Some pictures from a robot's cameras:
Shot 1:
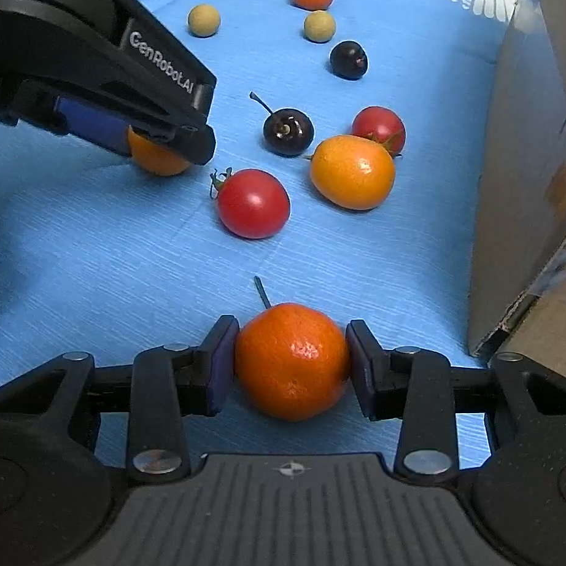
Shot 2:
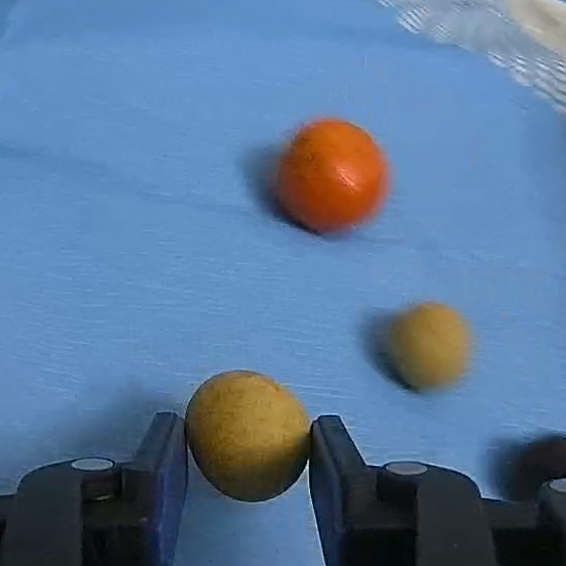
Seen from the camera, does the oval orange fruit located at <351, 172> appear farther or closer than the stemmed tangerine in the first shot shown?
farther
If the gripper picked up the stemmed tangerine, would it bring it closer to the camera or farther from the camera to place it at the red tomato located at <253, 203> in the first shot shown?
farther
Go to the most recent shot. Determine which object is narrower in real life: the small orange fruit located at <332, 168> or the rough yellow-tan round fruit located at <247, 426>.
the rough yellow-tan round fruit
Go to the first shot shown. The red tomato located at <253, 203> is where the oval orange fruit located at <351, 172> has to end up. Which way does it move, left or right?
left
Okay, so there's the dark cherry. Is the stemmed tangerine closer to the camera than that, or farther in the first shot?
closer
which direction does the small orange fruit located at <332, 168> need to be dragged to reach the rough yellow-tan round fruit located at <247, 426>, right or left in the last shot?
left
